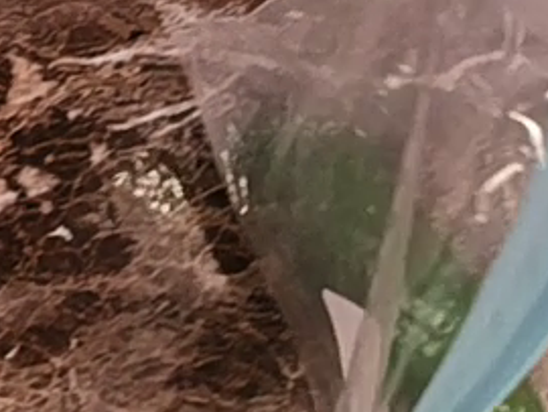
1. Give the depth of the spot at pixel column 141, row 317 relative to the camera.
193 mm, roughly.
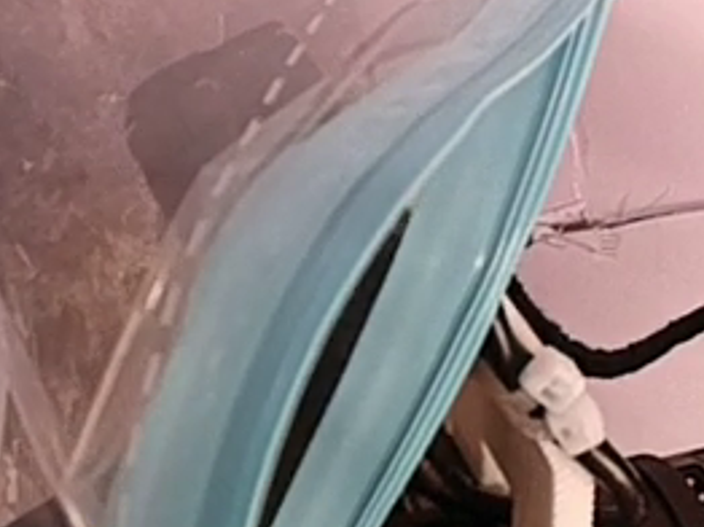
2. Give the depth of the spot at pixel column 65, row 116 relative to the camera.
280 mm, roughly.
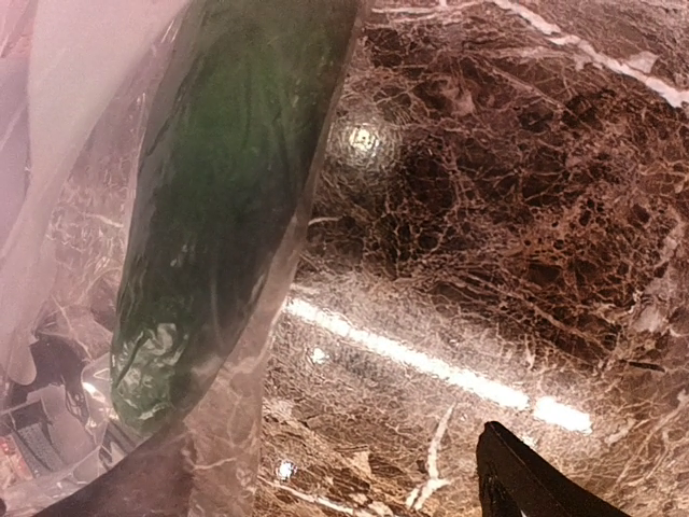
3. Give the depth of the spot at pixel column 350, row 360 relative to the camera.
168 mm, roughly.
